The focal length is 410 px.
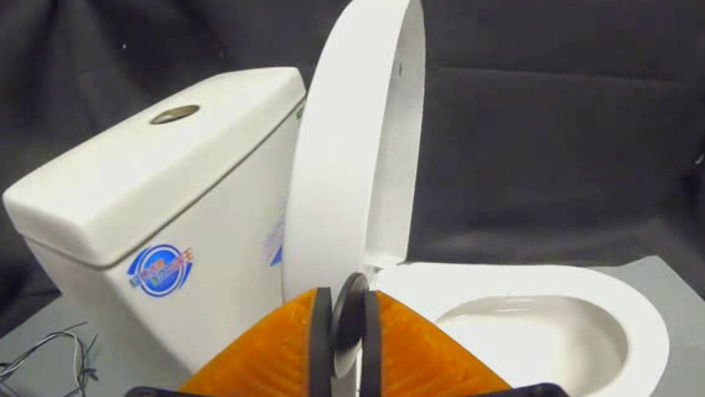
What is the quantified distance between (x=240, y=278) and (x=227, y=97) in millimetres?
193

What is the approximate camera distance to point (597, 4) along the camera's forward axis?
25.27 inches

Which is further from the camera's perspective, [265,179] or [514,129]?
[514,129]

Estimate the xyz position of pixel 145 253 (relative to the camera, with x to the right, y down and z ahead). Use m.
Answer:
(-0.126, 0.043, 0.226)

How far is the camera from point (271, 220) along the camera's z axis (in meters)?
0.39

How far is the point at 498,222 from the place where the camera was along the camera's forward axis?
40.69 inches

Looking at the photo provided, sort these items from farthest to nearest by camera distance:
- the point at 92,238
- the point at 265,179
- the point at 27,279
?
the point at 27,279 → the point at 265,179 → the point at 92,238

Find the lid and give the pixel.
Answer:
(357, 137)

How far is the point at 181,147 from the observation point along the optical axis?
10.19 inches

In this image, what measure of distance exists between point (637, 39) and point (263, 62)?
2.847 feet

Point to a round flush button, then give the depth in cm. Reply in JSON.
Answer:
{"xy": [175, 113], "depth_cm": 33.5}

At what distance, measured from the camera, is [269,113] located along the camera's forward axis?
373mm

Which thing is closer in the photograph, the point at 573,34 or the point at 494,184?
the point at 573,34

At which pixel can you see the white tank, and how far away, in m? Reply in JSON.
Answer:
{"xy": [165, 204], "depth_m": 0.239}

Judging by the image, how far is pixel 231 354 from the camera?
10.7cm

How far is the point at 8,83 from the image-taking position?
75.1 cm

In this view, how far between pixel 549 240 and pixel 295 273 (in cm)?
103.9

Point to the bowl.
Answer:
[537, 335]

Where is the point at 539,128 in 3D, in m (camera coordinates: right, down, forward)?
(0.429, -0.170, 0.848)

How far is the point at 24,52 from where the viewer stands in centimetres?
76.4

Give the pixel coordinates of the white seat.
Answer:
[636,329]

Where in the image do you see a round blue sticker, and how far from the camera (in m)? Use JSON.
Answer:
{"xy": [160, 269], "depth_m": 0.241}

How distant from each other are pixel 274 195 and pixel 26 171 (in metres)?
0.99
